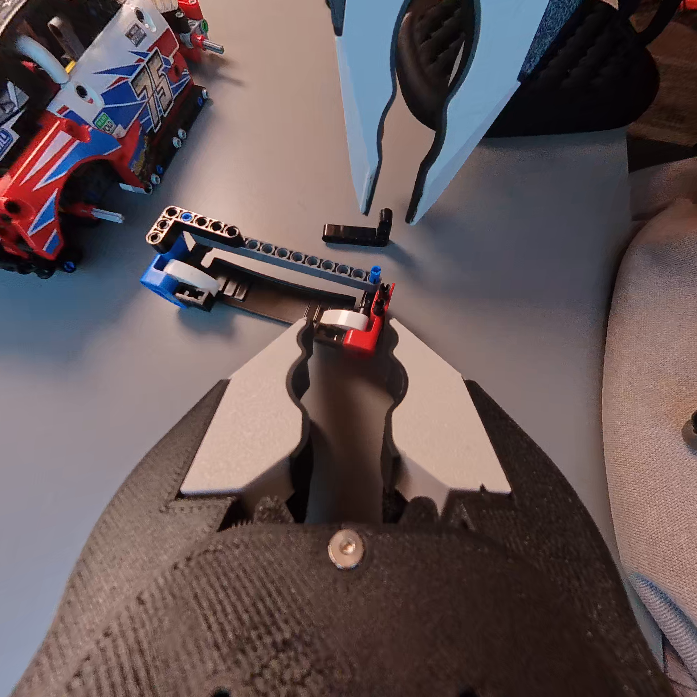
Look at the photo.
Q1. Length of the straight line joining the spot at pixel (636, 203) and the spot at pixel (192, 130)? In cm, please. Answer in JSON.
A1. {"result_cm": 30.9}

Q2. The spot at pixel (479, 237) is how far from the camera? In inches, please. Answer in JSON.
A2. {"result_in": 7.2}

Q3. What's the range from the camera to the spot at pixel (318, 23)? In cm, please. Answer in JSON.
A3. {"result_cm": 24.0}

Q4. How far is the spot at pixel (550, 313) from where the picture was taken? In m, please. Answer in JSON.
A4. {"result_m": 0.169}

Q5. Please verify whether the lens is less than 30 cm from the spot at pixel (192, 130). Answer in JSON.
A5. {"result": true}

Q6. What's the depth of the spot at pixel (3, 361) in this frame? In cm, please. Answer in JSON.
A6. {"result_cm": 14.9}

